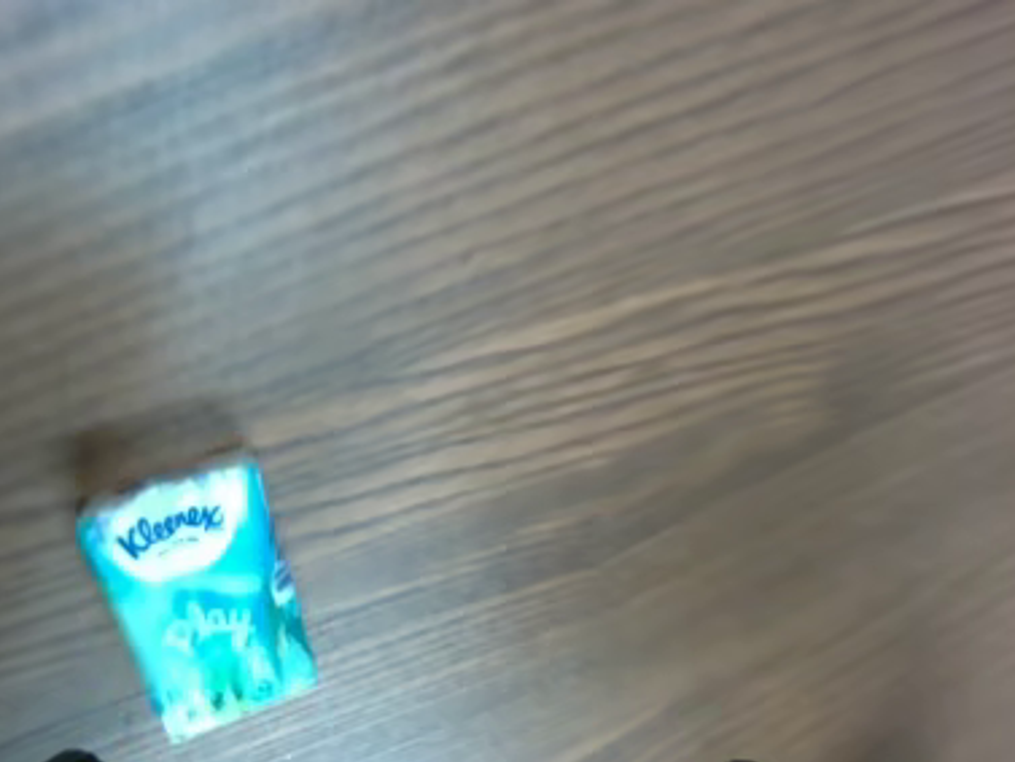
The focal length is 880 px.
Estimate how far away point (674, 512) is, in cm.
32.8
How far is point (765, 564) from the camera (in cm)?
34.9
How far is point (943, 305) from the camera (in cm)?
34.7
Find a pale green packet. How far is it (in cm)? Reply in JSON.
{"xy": [179, 539], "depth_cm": 24.3}
